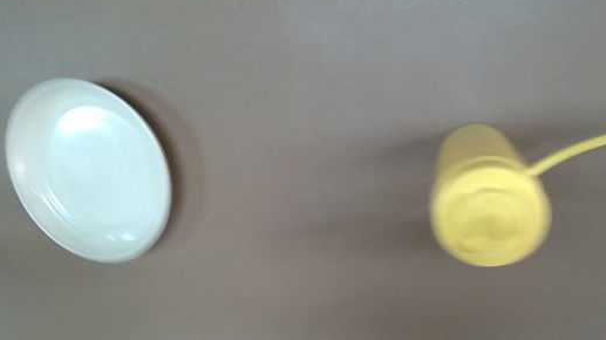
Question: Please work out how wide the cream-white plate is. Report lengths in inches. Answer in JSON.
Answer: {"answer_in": 8.1}

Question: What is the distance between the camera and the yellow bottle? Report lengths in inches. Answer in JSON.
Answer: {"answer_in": 9.9}

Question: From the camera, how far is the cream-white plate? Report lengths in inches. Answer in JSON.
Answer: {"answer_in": 19.7}

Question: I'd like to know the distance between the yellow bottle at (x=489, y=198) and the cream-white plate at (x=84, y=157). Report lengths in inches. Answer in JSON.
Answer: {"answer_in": 17.5}

